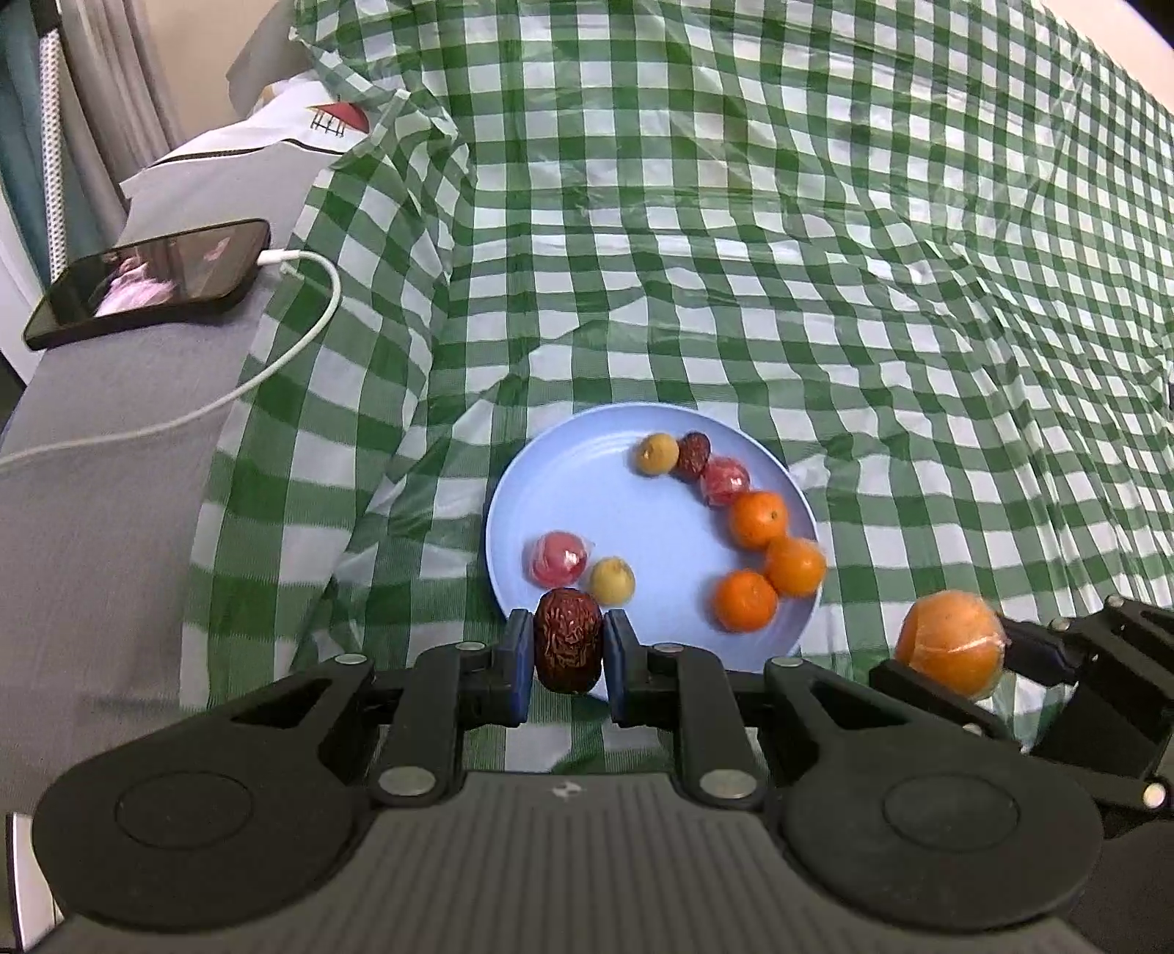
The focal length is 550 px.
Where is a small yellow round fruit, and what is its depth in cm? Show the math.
Pixel: (655, 455)
Edge pixels: (634, 454), (679, 454)
Span in pixels = 679 - 634 = 45 px
Real span ≈ 2.9 cm
Depth = focal length · real span / span in pixels = 550 · 2.9 / 45 = 35.4 cm
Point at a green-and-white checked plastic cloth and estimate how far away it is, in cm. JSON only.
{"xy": [806, 294], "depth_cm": 47.0}
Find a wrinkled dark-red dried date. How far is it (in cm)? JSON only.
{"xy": [566, 650], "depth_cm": 13.4}
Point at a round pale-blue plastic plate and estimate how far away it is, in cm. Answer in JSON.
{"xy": [588, 500], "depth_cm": 33.9}
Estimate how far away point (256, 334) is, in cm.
24.0
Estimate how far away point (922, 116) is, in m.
0.459
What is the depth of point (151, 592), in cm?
15.7
